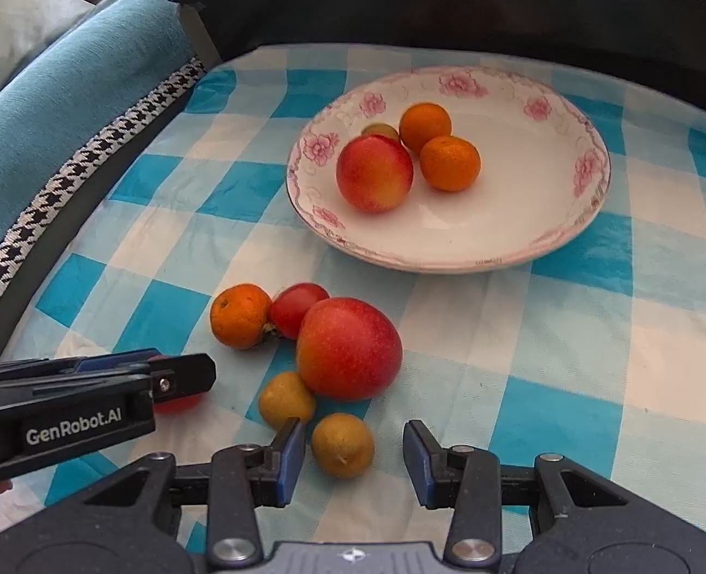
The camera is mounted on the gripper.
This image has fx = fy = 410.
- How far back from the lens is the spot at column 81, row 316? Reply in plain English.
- The spot at column 81, row 316 lies at roughly 25.1 cm from the camera.
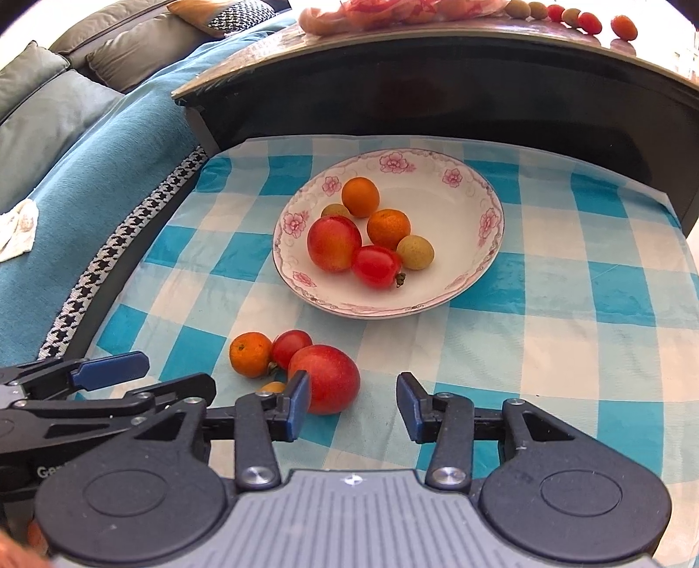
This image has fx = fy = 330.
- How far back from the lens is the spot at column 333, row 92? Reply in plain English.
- The spot at column 333, row 92 lies at roughly 27.7 cm from the camera.
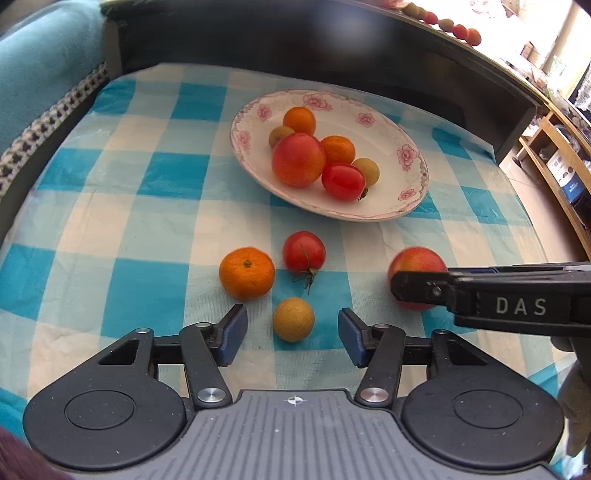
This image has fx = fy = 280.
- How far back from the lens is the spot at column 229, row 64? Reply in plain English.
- The spot at column 229, row 64 lies at roughly 26.2 cm from the camera.
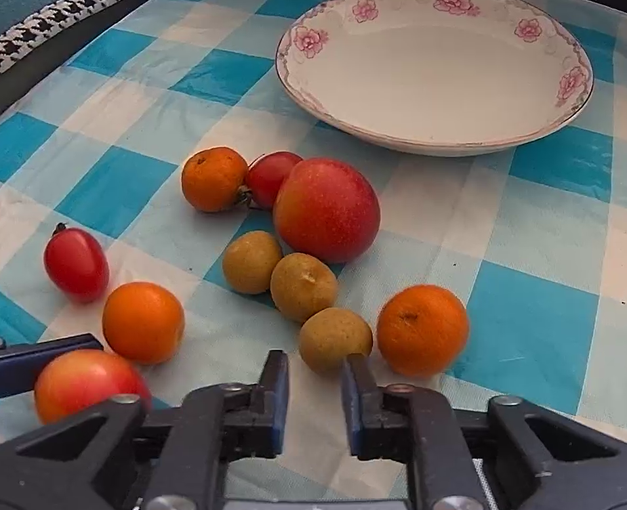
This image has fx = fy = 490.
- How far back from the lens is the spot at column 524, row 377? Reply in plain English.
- The spot at column 524, row 377 lies at roughly 17.2 cm from the camera.
